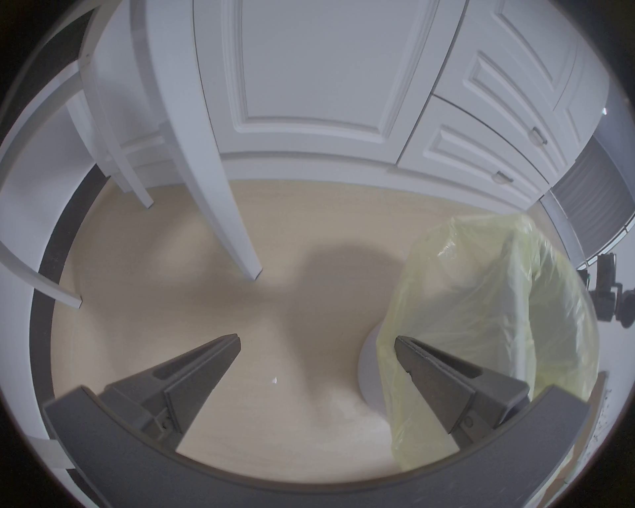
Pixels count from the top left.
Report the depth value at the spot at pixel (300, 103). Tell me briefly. 9.4 inches, roughly.
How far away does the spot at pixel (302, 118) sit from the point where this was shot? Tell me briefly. The depth is 10.5 inches.
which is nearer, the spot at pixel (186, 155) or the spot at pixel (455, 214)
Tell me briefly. The closer one is the spot at pixel (186, 155).
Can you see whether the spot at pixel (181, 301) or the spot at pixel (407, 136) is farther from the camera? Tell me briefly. Looks like the spot at pixel (407, 136).
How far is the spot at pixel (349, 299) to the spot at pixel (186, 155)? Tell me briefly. Around 11.1 inches, point to point.
